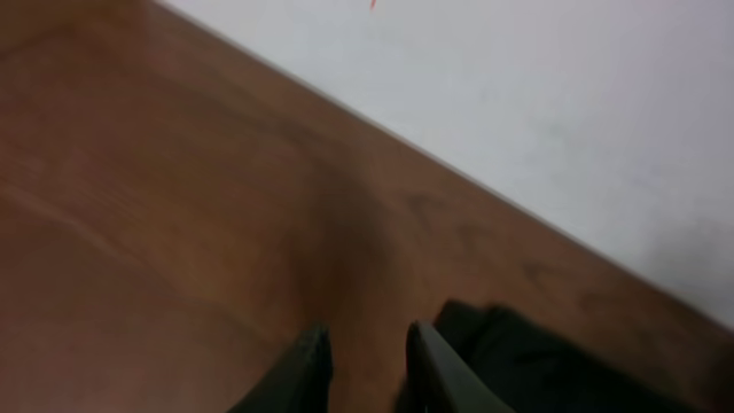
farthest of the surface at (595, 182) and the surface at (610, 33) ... surface at (595, 182)
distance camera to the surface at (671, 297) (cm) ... 60
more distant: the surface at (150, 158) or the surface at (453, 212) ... surface at (453, 212)
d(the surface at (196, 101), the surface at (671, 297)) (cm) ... 79
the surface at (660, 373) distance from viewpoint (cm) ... 52
